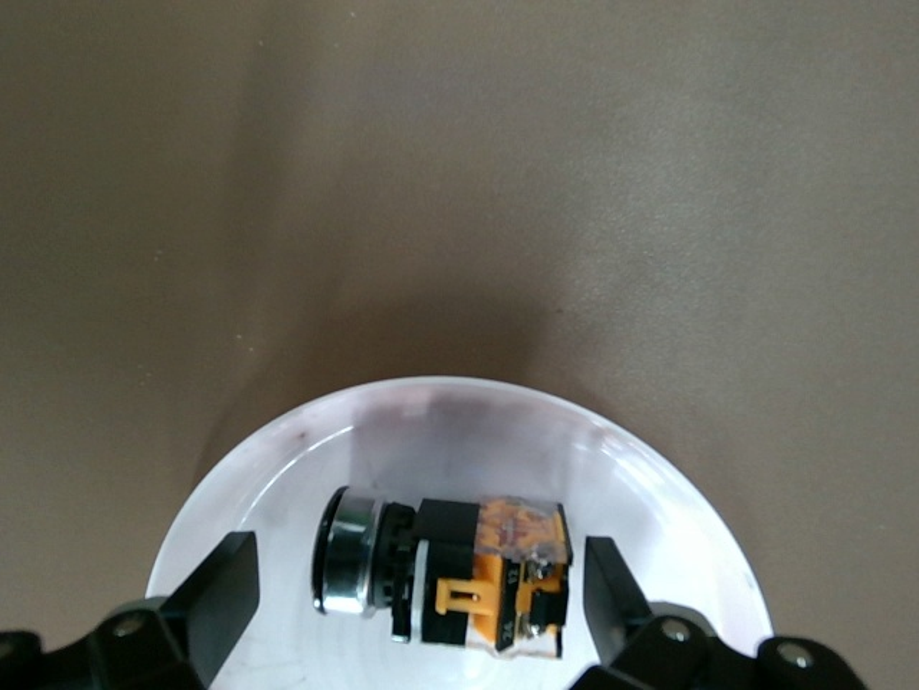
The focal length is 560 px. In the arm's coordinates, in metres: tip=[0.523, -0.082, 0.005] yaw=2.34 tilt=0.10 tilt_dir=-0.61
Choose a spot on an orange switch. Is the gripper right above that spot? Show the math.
Orange switch: pixel (460, 577)
Spot straight below the gripper: (426, 549)
Gap right in the image: about 0.012 m
Gap up in the image: about 0.004 m
Image right, in the arm's axes = (cos(yaw), sin(yaw)) = (cos(2.34), sin(2.34)) = (-0.696, 0.718)
Image up, in the arm's axes = (-sin(yaw), cos(yaw)) = (-0.718, -0.696)
Move = gap right * image right + gap up * image up = 0.012 * (-0.696, 0.718) + 0.004 * (-0.718, -0.696) = (-0.011, 0.006) m
New position = tip + move = (0.523, -0.082) + (-0.011, 0.006) = (0.512, -0.076) m
Length of the move = sqrt((-0.011)^2 + 0.006^2) = 0.013 m
Lined up (within 0.02 m)? 0.013 < 0.02, so yes
